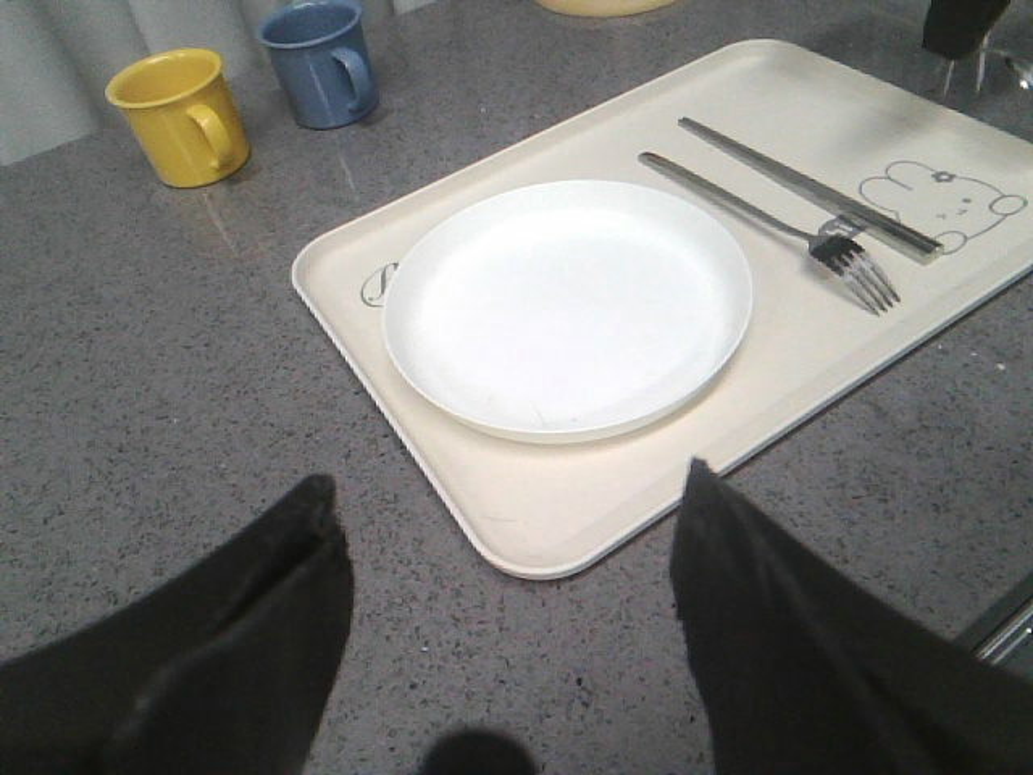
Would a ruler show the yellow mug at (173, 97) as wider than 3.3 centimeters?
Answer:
yes
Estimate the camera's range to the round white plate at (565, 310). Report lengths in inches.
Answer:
The depth is 16 inches.
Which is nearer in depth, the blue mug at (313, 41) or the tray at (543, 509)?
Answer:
The tray sits closer.
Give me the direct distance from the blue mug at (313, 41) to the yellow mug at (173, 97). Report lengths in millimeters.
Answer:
My estimate is 99 millimeters.
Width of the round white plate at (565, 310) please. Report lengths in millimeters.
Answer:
Roughly 180 millimeters.
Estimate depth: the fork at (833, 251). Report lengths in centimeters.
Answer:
Somewhere near 39 centimeters.
